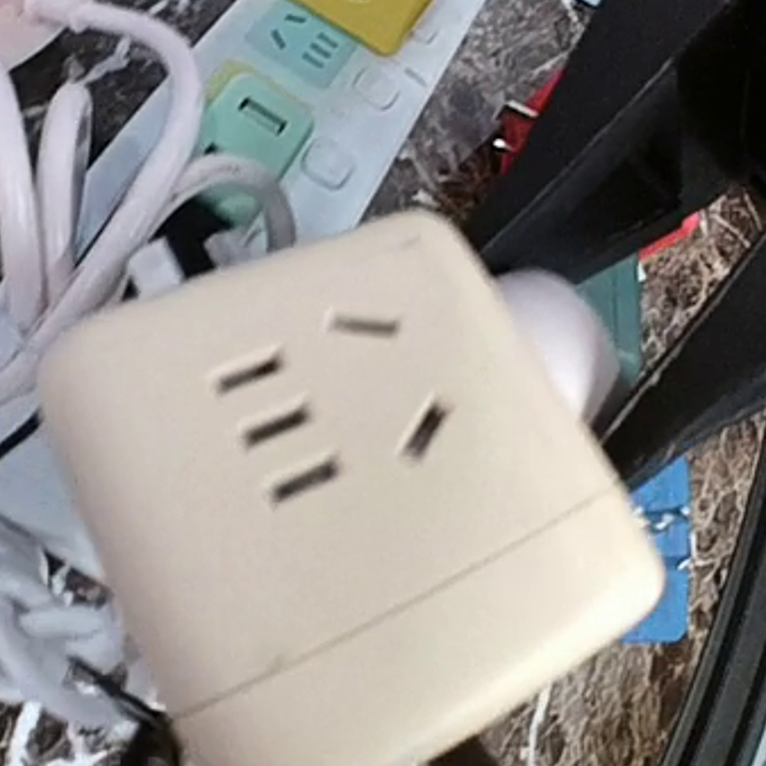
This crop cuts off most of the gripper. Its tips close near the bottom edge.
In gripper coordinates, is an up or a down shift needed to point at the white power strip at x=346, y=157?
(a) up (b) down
a
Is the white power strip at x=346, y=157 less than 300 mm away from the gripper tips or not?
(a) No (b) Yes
b
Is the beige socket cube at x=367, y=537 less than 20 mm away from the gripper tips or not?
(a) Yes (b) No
b
